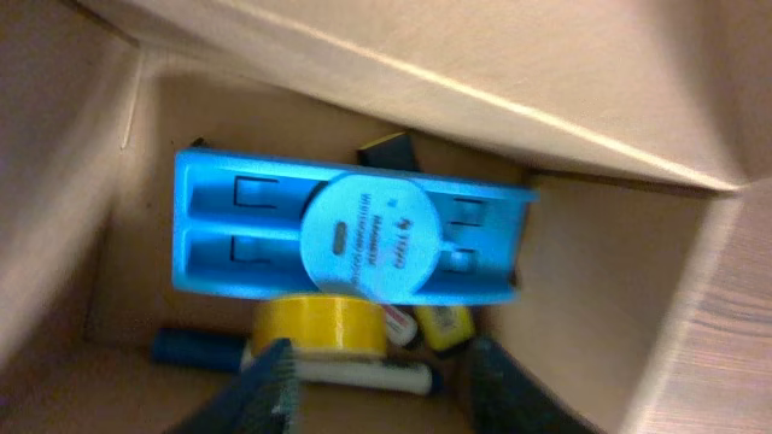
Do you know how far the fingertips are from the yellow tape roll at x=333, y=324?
around 1.9 in
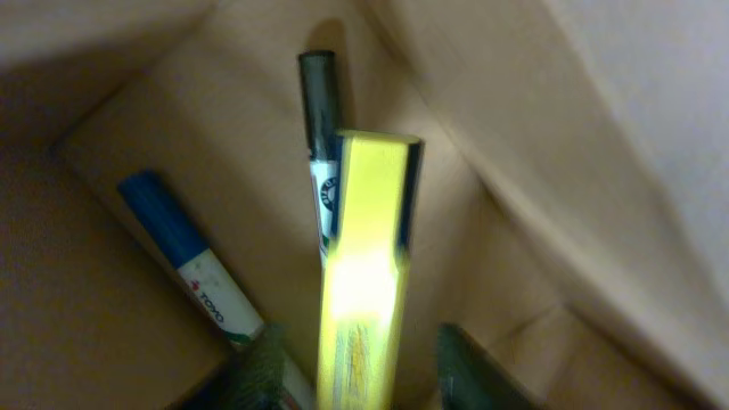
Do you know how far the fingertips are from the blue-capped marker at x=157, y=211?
around 3.8 in
